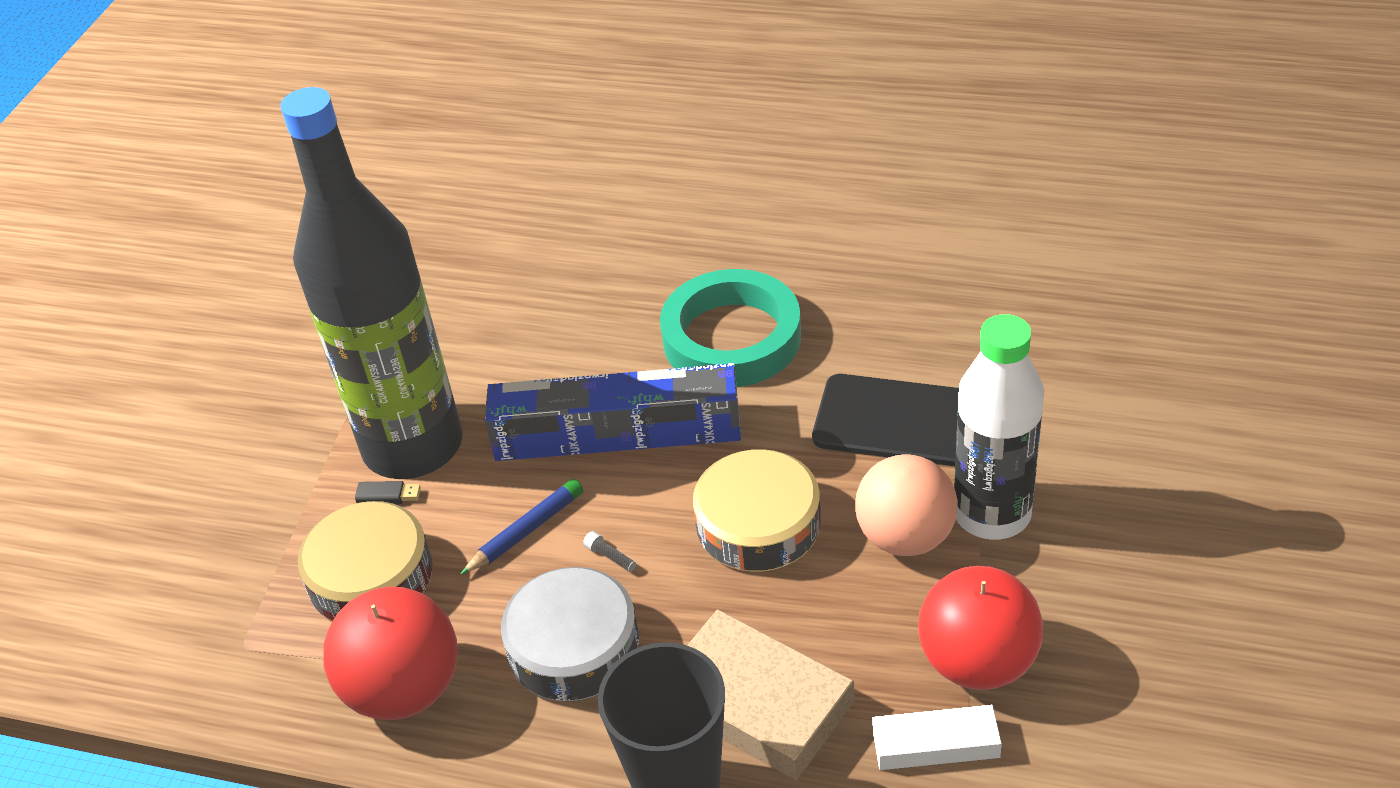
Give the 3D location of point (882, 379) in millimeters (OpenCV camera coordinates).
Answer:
(134, -11, 1160)

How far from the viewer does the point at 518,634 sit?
3.258ft

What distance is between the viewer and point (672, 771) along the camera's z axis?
0.870 meters

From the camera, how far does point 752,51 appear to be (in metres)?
1.486

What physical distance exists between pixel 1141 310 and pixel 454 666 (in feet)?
1.906

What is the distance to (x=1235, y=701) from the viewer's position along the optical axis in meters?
0.958

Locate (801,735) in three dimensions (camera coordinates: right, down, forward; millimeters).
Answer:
(60, 202, 938)

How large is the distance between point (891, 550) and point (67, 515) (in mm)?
592

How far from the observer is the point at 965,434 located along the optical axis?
1.004 metres

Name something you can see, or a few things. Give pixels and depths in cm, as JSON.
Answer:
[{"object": "ball", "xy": [906, 505], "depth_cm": 100.9}, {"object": "bottle", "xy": [368, 305], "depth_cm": 102.3}]

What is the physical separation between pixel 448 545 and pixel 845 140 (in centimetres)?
52.5

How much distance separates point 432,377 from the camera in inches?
43.20

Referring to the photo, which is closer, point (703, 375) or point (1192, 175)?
point (703, 375)

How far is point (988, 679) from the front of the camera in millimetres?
943

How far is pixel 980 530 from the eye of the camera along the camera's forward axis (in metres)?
1.056

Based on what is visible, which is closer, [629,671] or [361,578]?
[629,671]

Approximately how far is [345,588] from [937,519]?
15.17 inches

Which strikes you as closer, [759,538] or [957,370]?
[759,538]
